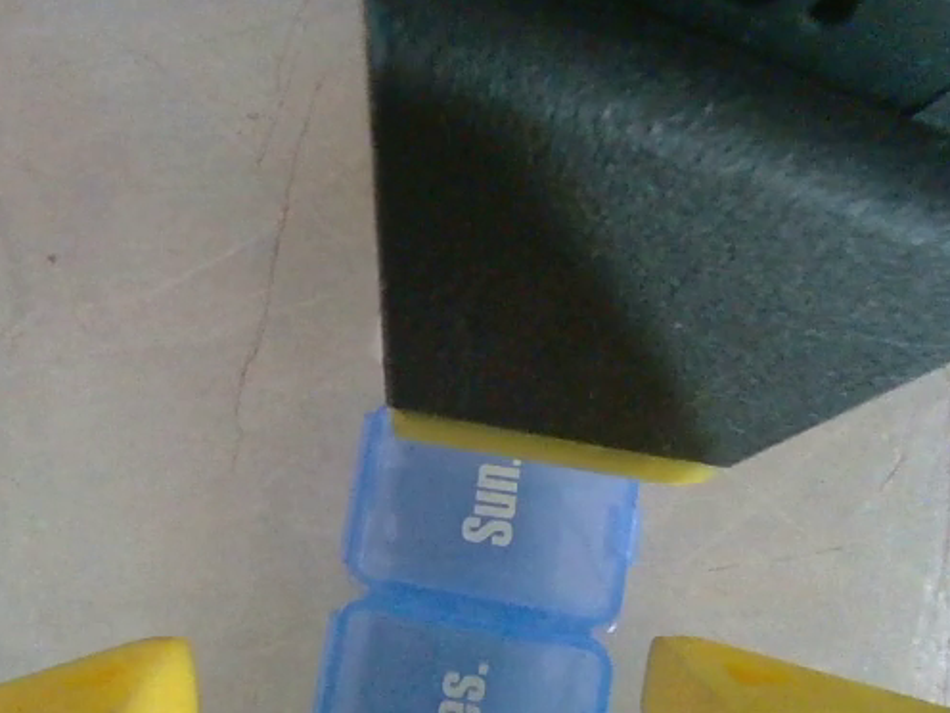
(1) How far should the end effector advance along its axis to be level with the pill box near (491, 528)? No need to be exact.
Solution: Close to 2 cm.
